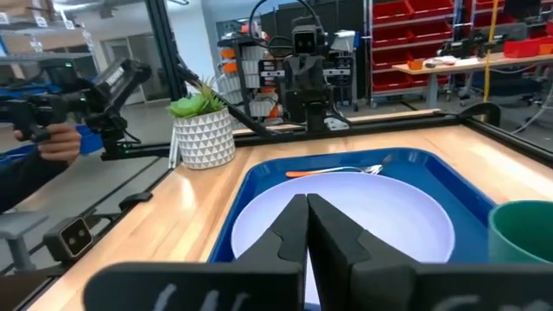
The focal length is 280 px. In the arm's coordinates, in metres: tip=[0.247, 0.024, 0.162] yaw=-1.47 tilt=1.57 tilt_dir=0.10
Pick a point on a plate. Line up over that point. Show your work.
Plate: at (379, 219)
Where the gripper would land: below the image
Offset right in the image ≈ 0.100 m
Offset up in the image ≈ 0.217 m
Image right, in the arm's axes = (cos(yaw), sin(yaw)) = (cos(-1.47), sin(-1.47)) = (0.101, -0.995)
Image up, in the arm's axes = (-sin(yaw), cos(yaw)) = (0.995, 0.101)
Move = offset right × image right + offset up × image up = 0.100 × (0.101, -0.995) + 0.217 × (0.995, 0.101) = (0.226, -0.078) m
Goal = tip + move = (0.247, 0.024) + (0.226, -0.078) = (0.473, -0.054) m
Length of the move = √(0.226² + (-0.078)²) = 0.239 m
Lined up before moving (within 0.02 m)? 0.239 ≥ 0.02, so no
